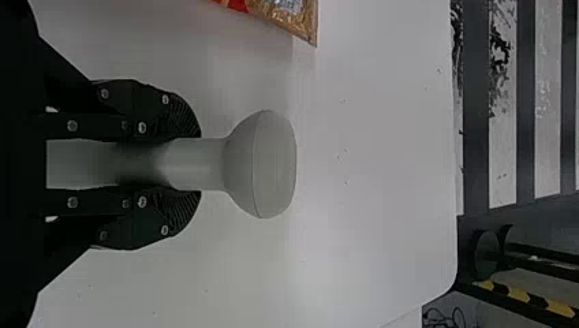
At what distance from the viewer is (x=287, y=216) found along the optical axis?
287mm

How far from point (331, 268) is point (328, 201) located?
72 mm

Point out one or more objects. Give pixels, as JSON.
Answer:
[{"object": "scanner", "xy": [262, 164]}]

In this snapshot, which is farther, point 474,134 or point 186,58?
point 474,134

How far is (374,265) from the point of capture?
35.2cm

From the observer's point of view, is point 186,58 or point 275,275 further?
point 275,275

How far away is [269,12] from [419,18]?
252 millimetres

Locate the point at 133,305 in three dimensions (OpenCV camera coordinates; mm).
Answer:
(-119, 105, 217)

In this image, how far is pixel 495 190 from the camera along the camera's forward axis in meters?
2.03

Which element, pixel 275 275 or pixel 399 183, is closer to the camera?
pixel 275 275

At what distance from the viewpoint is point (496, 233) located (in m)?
2.06

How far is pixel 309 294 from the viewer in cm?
30.2

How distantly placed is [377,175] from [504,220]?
2.30 meters

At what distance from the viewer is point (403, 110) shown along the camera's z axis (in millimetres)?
375

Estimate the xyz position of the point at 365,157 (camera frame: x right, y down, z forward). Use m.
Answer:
(0.082, -0.006, 0.341)

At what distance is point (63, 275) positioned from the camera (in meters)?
0.19

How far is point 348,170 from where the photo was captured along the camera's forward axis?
1.077 ft

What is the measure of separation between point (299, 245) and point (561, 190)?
343.3 cm
